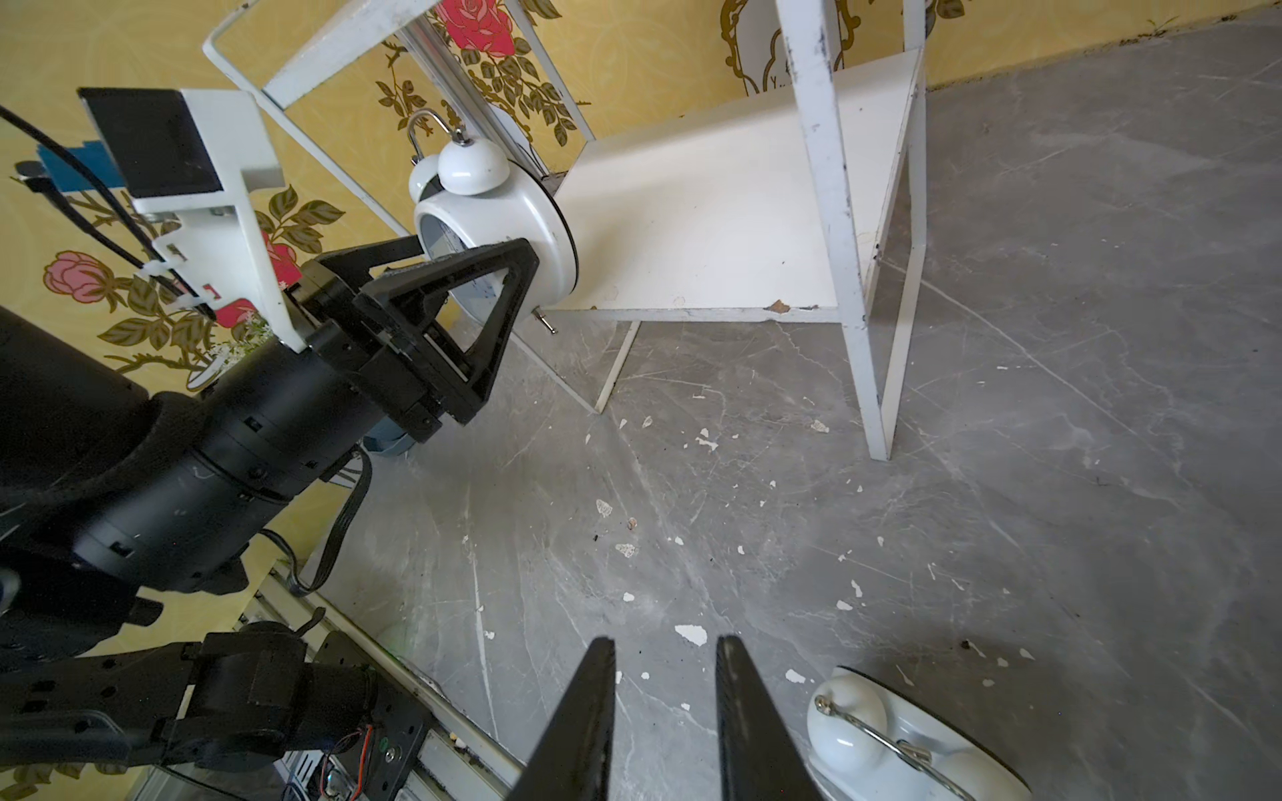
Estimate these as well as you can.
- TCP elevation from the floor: 0.248 metres.
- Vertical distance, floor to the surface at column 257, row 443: 0.268 metres.
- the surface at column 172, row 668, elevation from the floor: 0.169 metres.
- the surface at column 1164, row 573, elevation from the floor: 0.000 metres.
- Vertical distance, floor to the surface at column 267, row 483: 0.254 metres.
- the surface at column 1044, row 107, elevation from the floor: 0.000 metres.
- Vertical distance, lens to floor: 0.346 metres.
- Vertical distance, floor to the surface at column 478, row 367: 0.230 metres.
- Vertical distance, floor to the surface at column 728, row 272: 0.161 metres.
